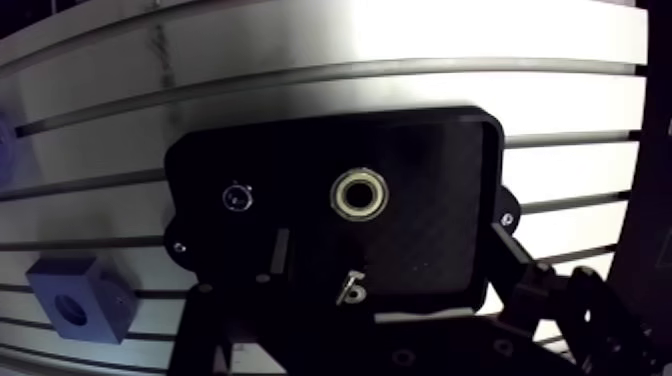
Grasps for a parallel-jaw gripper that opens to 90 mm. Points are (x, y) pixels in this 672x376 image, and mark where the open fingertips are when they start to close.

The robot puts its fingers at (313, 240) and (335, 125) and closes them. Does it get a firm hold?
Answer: No

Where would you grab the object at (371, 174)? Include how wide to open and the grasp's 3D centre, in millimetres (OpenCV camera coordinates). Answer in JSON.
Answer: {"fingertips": [[313, 202], [401, 178]], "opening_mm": 55, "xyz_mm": [22, -1, 231]}

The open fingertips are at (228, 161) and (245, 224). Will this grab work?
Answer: Yes

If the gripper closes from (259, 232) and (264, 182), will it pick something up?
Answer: No

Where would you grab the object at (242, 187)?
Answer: [[210, 180], [268, 206]]

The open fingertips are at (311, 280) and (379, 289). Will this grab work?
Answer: Yes

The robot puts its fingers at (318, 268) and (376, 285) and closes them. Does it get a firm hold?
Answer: Yes

